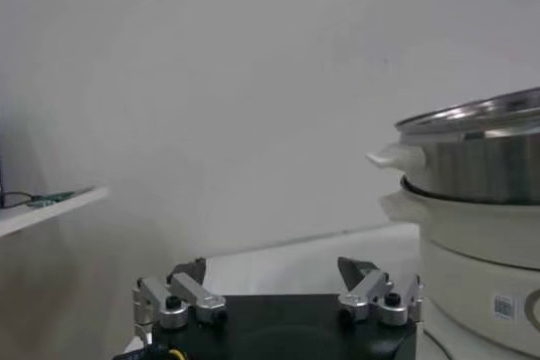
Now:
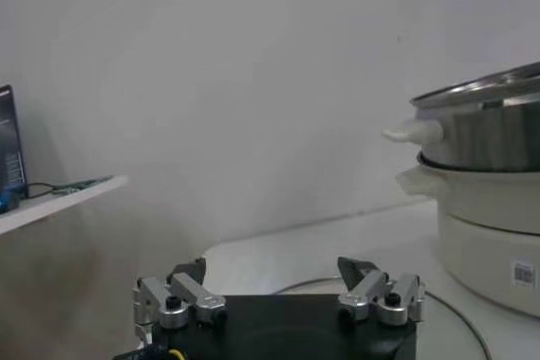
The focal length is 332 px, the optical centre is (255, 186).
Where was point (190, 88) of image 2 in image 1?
[177, 102]
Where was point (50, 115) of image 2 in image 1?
[32, 122]
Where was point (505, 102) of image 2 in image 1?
[486, 133]
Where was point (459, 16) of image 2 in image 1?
[444, 42]
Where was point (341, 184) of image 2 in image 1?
[326, 203]
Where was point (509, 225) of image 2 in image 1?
[490, 256]
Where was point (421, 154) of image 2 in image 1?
[405, 179]
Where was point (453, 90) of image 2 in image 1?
[436, 115]
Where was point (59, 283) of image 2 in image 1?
[34, 296]
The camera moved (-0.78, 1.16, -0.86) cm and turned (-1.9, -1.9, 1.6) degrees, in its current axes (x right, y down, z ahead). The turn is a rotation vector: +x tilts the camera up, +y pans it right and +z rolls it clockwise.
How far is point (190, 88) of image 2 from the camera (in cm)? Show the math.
In image 1: (177, 102)
Lens distortion: small
Without the rotation = (177, 102) rotated by (1.9, 1.9, -1.6) degrees = (185, 93)
Disparity in x = 185 - 190 = -5 px, too small to triangulate
Estimated depth ≈ 70.6 cm
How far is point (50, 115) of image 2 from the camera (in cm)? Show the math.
In image 1: (32, 122)
Lens distortion: small
Without the rotation = (32, 122) rotated by (1.9, 1.9, -1.6) degrees = (44, 118)
Disparity in x = 44 - 50 = -6 px, too small to triangulate
Estimated depth ≈ 77.4 cm
